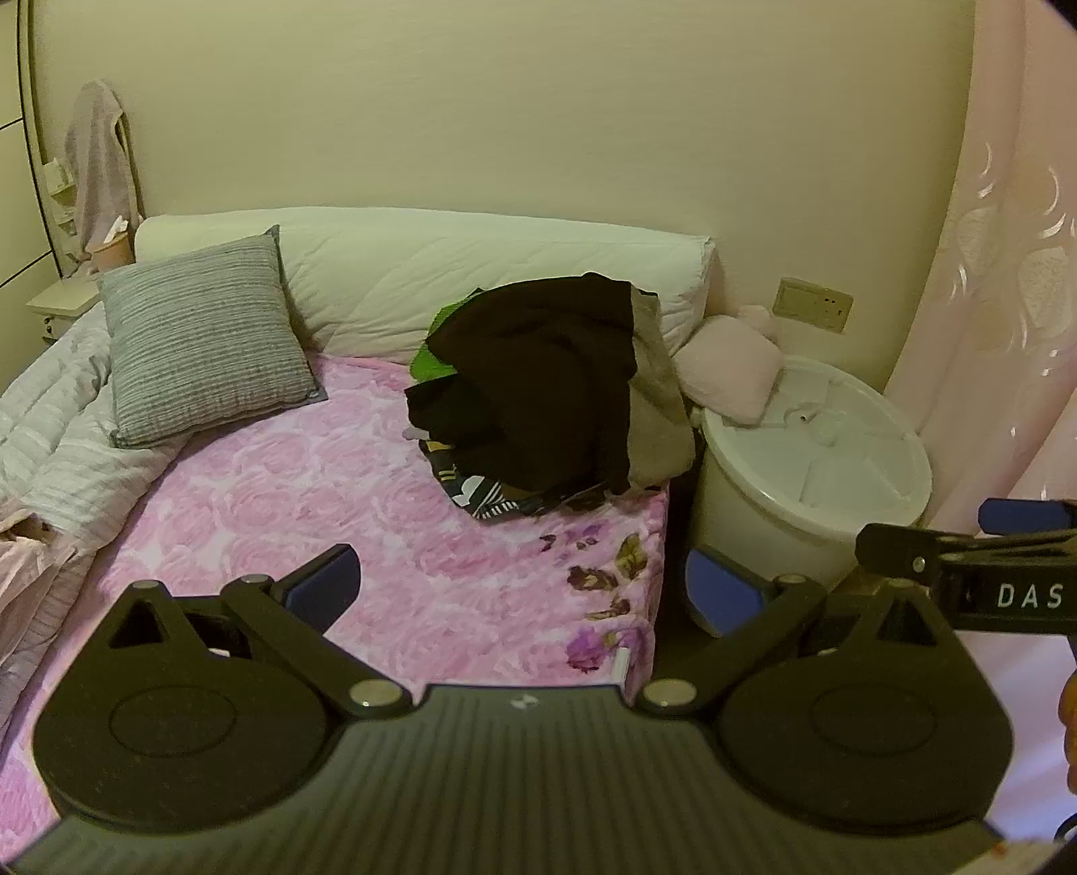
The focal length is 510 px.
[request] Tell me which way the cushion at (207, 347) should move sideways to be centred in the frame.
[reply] right
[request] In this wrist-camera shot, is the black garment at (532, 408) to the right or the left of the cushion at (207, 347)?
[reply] right
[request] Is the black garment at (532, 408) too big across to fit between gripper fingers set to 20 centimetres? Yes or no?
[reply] yes
